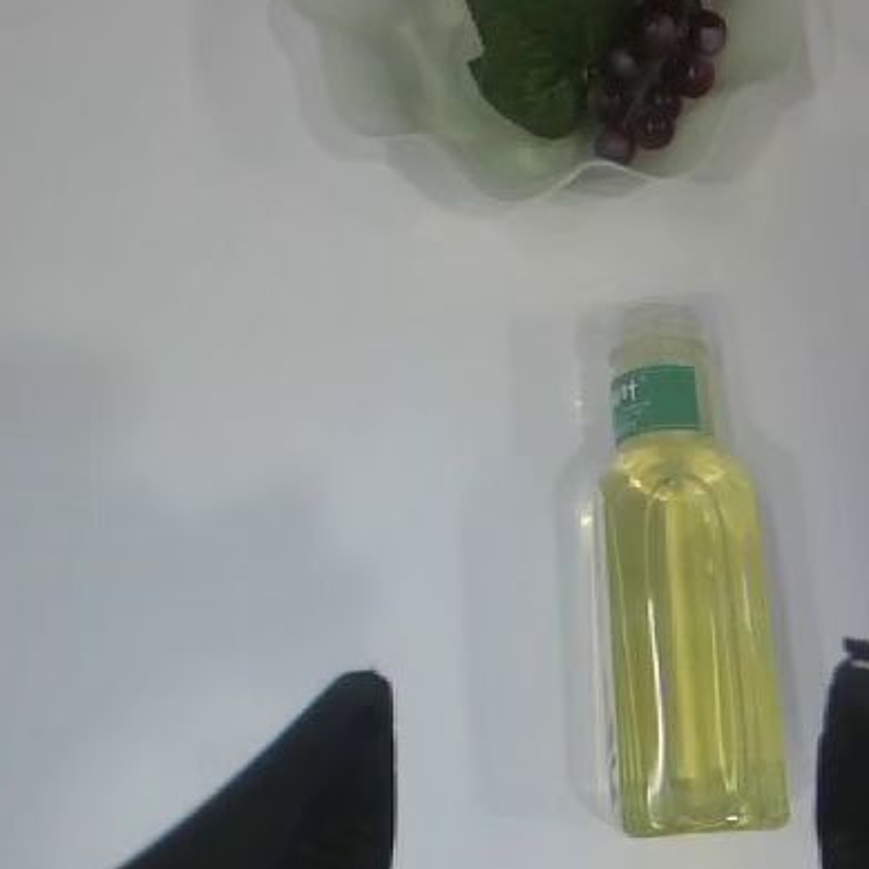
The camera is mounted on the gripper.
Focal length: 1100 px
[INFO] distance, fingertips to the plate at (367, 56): 17.2 inches
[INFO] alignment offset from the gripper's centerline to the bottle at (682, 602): right: 1.2 inches; down: 4.9 inches
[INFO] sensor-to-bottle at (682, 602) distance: 16.1 inches
